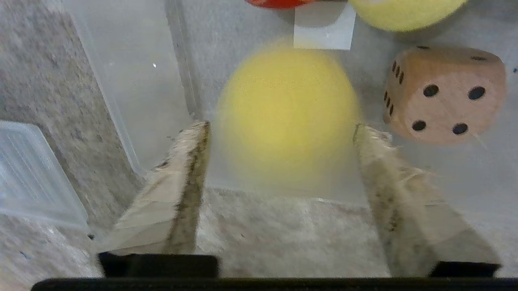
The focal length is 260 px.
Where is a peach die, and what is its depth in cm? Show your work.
Pixel: (444, 93)
Edge pixels: (439, 144), (449, 46)
Size in the image = sqrt((449 - 439)**2 + (144 - 46)**2) = 99 px
Physical size ~ 5.9 cm
Distance = focal length * physical size / size in the image = 260 * 5.9 / 99 = 15.5 cm
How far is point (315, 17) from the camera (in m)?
0.187
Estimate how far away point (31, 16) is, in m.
0.243
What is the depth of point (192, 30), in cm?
21.3
